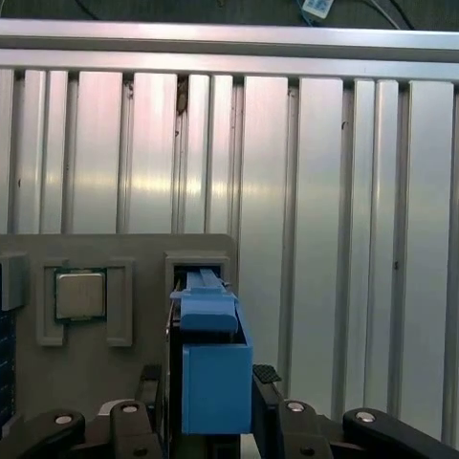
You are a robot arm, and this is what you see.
**Which side of the processor chip at column 80, row 295, left or right as the camera sees it, would you poke so that it slides closer to the blue carrier?**
Left

**A mislabeled point sits on the blue carrier although it was supposed to mark the processor chip at column 80, row 295. Is the mistake an offset to the right or left?**
Right

**Suppose the blue carrier and the processor chip at column 80, row 295 were aligned directly in front of the lens, one behind the other. Which would be hidden, the processor chip at column 80, row 295 or the blue carrier?**
The processor chip

